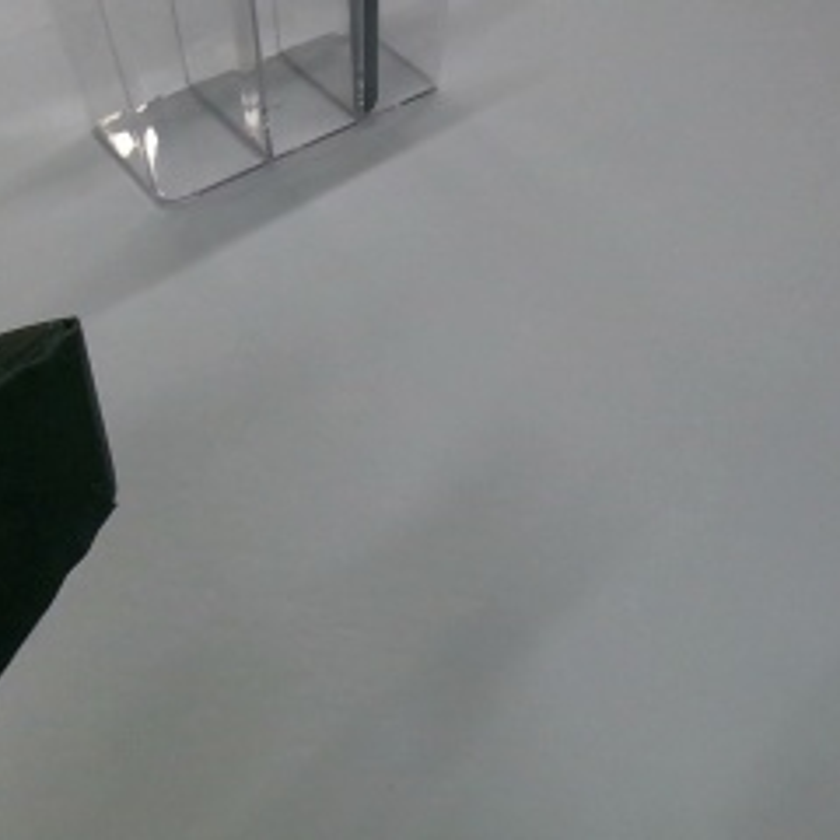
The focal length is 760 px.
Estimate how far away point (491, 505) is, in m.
0.208
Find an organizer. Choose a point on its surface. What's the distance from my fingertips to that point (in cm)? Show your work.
Where the fingertips would meet: at (474, 387), depth ≈ 10.8 cm
Organizer: at (222, 78), depth ≈ 24.0 cm
Forward = object depth - fingertip depth = 24.0 - 10.8 = 13.2 cm
Right of the fingertips ≈ -7.4 cm
Down from the fingertips ≈ -10.4 cm
Straight-line distance = sqrt(forward^2 + right^2 + down^2) = sqrt(13.2^2 + (-7.4)^2 + (-10.4)^2) = 18.4 cm
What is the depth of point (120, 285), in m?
0.242
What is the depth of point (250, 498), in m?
0.203
